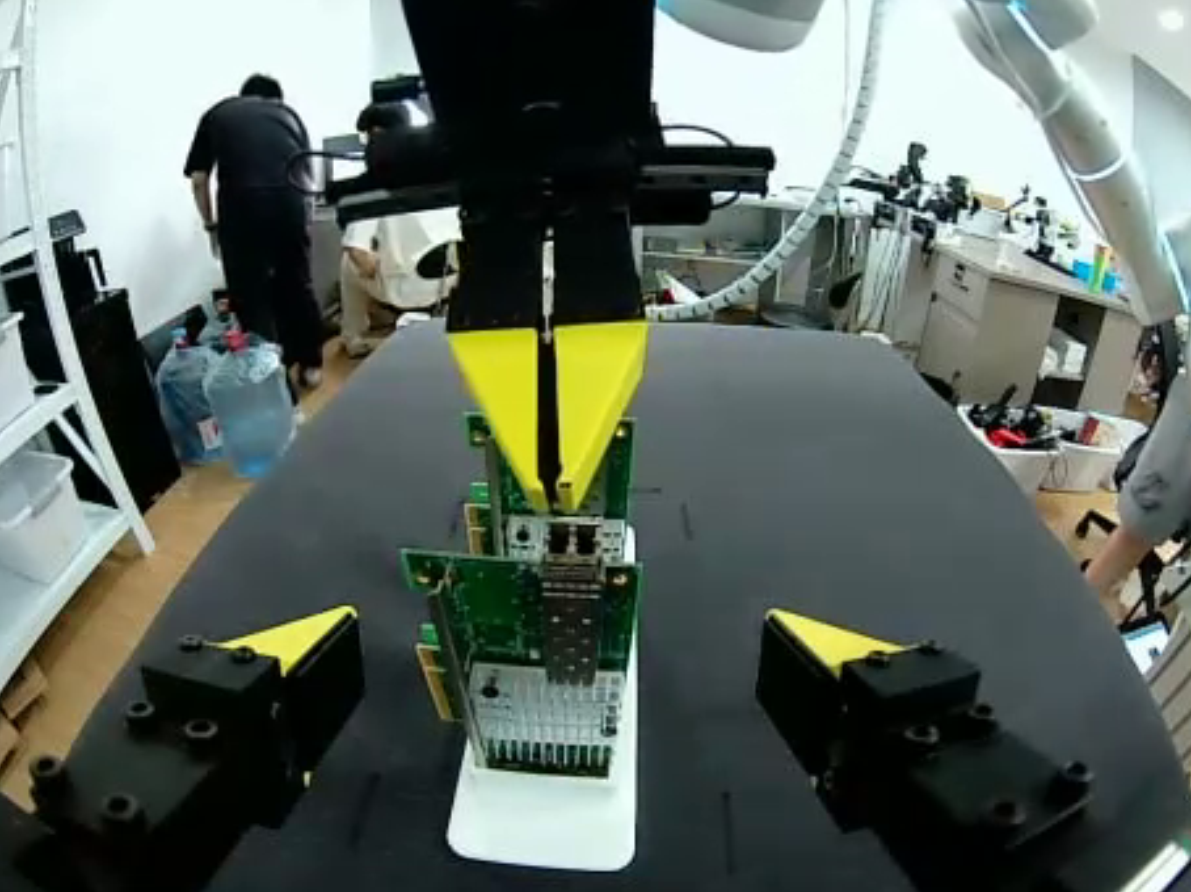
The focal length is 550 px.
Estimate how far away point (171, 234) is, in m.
1.876
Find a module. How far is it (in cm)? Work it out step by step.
Location: (523, 651)
Edges: (417, 591), (637, 599)
Span in the image = sqrt((637 - 417)^2 + (599 - 591)^2) = 220 px
Real span ≈ 6.1 cm
Distance = focal length * real span / span in the image = 550 * 6.1 / 220 = 15.2 cm
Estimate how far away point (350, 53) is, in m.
2.637
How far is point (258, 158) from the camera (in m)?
1.482
